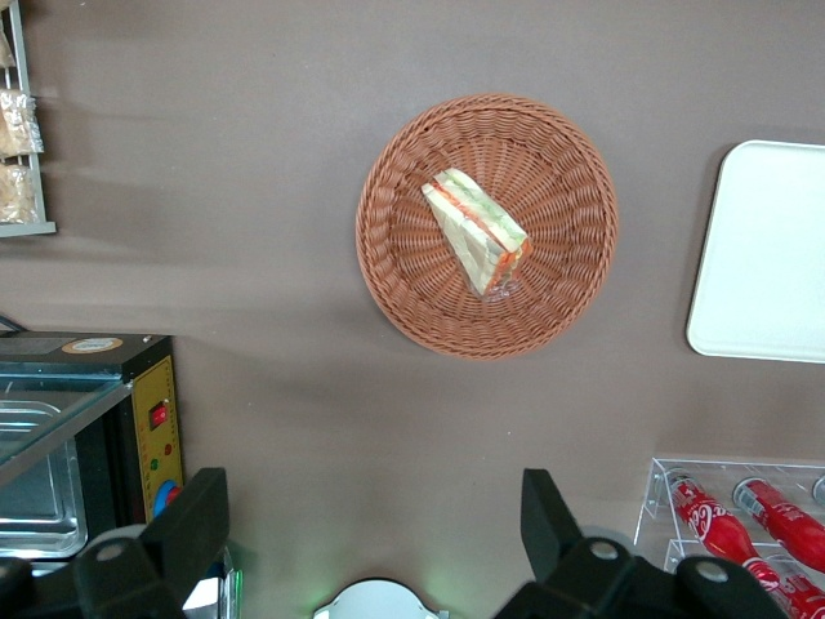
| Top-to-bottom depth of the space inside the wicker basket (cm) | 4.3 cm |
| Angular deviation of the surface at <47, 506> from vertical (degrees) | 88° |
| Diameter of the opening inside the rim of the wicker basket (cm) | 27.6 cm |
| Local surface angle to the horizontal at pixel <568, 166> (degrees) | 51° |
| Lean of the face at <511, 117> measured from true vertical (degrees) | 36° |
